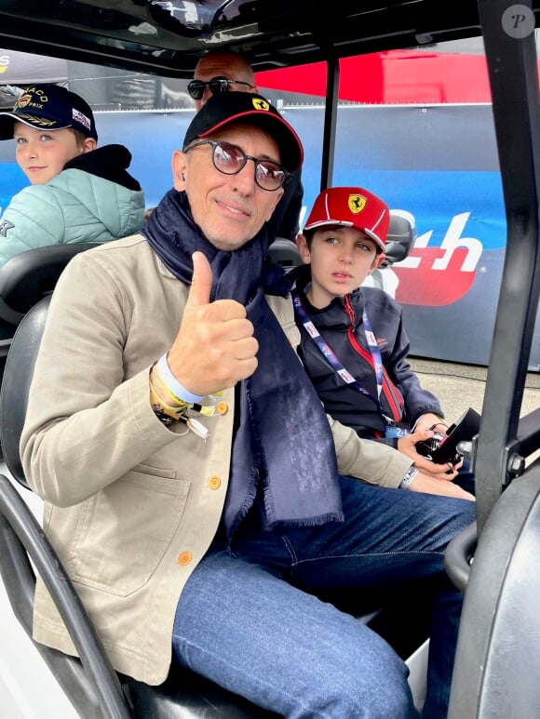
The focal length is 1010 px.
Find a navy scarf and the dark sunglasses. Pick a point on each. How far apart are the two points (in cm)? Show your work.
Navy scarf: at (268, 393), depth ≈ 147.4 cm
Dark sunglasses: at (238, 161), depth ≈ 154.1 cm
Offset in the image plane ≈ 35.6 cm
Depth offset = 154.1 - 147.4 = 6.7 cm
Distance = sqrt(offset in the image plane^2 + depth offset^2) = sqrt(35.6^2 + 6.7^2) = 36.2 cm
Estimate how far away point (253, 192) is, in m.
1.538
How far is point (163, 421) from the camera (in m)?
1.254
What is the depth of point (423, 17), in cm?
177.9
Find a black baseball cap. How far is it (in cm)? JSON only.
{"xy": [247, 115], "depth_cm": 151.8}
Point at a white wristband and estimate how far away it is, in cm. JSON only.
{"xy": [176, 383], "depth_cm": 123.2}
